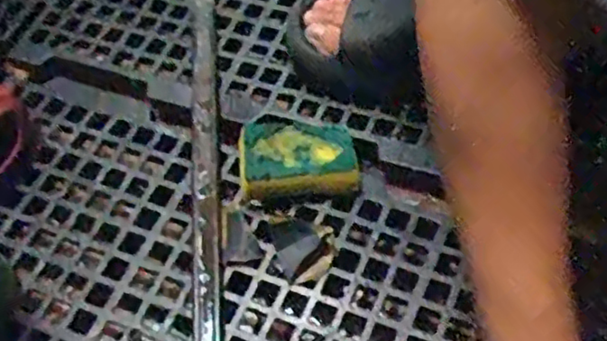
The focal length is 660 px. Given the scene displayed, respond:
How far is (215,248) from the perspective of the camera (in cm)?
54.6

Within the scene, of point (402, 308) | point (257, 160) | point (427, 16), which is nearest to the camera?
point (427, 16)

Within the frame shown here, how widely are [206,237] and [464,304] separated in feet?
0.71

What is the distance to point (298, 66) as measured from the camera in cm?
64.9

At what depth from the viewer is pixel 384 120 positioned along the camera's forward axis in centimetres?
60.0

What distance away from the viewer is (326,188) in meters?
0.55

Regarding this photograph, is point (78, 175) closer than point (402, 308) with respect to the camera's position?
No

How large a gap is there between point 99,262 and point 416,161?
0.28 metres

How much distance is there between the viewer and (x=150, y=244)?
558 mm

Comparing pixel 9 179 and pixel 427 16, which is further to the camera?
pixel 9 179

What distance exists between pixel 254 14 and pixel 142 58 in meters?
0.12

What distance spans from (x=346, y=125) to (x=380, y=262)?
133mm

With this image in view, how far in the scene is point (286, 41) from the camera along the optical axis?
666 mm

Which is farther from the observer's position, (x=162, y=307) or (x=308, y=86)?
(x=308, y=86)

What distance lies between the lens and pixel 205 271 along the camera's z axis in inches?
21.05

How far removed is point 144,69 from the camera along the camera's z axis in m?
0.67

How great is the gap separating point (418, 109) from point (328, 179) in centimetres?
11.2

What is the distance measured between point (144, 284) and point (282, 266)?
0.11 metres

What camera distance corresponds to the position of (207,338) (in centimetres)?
50.5

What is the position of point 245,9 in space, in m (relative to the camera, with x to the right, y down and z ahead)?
(-0.058, -0.164, 0.696)

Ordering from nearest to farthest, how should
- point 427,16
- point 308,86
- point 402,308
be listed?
point 427,16, point 402,308, point 308,86

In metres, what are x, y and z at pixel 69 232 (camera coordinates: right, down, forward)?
(-0.197, 0.053, 0.576)

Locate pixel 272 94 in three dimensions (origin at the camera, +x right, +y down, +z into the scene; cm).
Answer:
(-2.8, -7.1, 63.4)
